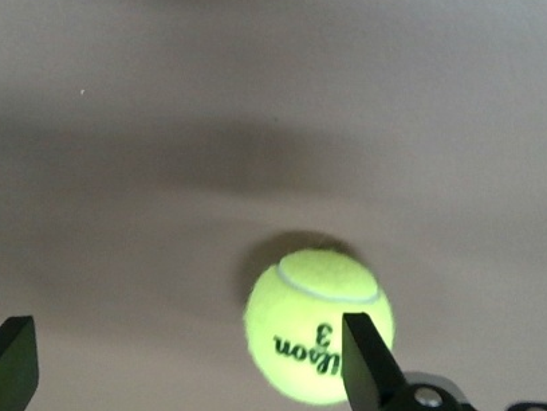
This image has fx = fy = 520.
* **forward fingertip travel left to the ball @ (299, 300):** 5.5 cm.
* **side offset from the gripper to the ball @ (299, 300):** 4.4 cm to the right.
